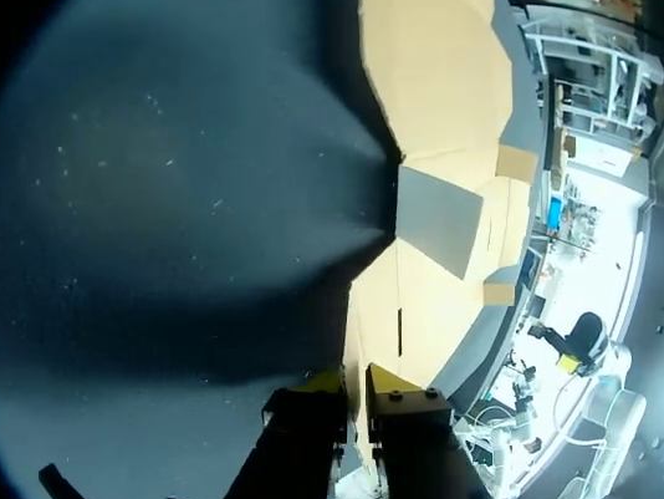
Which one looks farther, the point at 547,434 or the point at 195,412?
the point at 547,434

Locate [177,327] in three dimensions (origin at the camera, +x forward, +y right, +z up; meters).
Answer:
(0.073, -0.052, -0.024)

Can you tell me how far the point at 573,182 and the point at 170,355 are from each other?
199.24 inches

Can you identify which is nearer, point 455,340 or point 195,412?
point 195,412

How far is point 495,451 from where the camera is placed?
88.0cm

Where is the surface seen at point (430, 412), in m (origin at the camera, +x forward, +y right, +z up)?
(0.062, 0.028, -0.048)

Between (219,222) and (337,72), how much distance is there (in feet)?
0.238

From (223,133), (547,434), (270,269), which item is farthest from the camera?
(547,434)

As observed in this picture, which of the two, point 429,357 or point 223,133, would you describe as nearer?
point 223,133

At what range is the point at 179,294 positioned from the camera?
0.238ft

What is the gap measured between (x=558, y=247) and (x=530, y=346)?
5.820 feet

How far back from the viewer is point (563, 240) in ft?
10.184

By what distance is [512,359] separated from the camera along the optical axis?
3.265 m

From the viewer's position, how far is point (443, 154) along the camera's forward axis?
0.471 ft

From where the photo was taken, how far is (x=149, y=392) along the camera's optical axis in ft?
0.221

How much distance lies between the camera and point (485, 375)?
0.980 meters

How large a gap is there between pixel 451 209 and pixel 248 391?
115 millimetres

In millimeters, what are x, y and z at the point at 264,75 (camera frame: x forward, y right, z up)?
(71, -24, 58)

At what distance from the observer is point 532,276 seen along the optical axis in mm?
3196

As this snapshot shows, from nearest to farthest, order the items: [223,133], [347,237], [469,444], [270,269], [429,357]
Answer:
[223,133] → [270,269] → [347,237] → [429,357] → [469,444]

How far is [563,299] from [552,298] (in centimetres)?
22.1

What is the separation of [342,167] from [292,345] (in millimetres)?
79

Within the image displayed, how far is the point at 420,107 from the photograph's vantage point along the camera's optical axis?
0.379ft
